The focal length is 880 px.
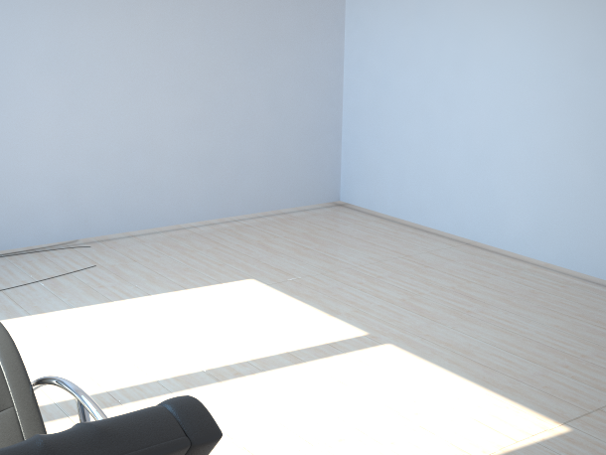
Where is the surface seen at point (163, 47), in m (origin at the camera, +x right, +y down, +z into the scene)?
(-1.08, -1.40, 6.79)

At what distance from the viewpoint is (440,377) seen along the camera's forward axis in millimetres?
4466

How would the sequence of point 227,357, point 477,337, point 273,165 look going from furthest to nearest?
point 273,165 → point 477,337 → point 227,357

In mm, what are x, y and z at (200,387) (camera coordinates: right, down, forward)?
(-498, 776, 4289)

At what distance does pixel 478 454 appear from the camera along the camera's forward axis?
12.2ft

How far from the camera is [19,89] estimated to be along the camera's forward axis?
20.3ft

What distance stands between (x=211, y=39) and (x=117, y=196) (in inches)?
57.5

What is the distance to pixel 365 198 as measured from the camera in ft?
25.8

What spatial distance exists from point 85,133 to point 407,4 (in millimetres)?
2766

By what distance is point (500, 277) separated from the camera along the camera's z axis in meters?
6.10

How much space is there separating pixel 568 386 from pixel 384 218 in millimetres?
3478

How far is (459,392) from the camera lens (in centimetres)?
429

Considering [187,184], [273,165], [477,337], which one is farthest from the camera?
[273,165]

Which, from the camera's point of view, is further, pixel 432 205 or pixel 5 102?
pixel 432 205

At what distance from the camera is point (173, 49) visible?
22.4 ft

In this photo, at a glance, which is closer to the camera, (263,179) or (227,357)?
(227,357)

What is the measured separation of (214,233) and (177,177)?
546 mm

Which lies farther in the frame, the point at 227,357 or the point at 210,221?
the point at 210,221

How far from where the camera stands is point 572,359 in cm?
472

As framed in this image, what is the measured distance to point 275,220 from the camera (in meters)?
7.58

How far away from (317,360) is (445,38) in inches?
128

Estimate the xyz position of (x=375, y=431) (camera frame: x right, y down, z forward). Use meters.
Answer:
(0.32, 0.89, 3.89)

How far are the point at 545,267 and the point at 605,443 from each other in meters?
2.63
